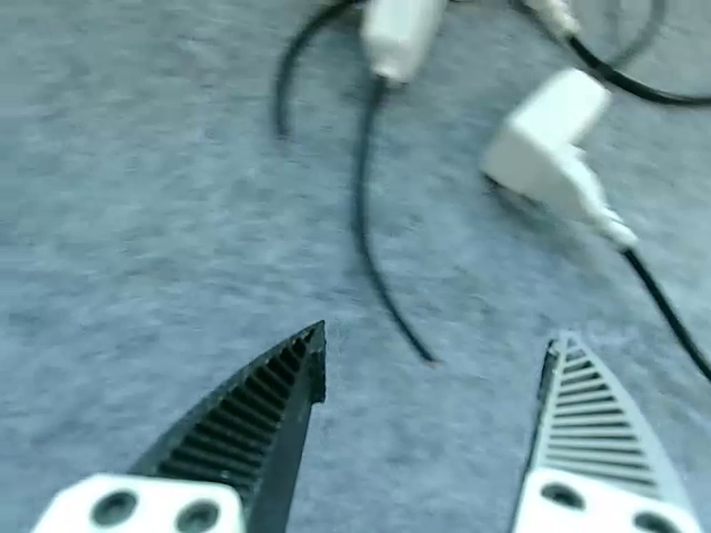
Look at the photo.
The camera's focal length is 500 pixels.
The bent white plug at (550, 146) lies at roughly 17.5 centimetres from the camera.
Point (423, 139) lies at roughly 20.4 centimetres from the camera.
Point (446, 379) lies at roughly 16.4 centimetres from the camera.
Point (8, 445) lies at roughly 14.1 centimetres from the camera.
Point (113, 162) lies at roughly 18.1 centimetres from the camera.
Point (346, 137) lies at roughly 19.9 centimetres from the camera.
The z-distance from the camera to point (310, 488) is 14.6 centimetres.
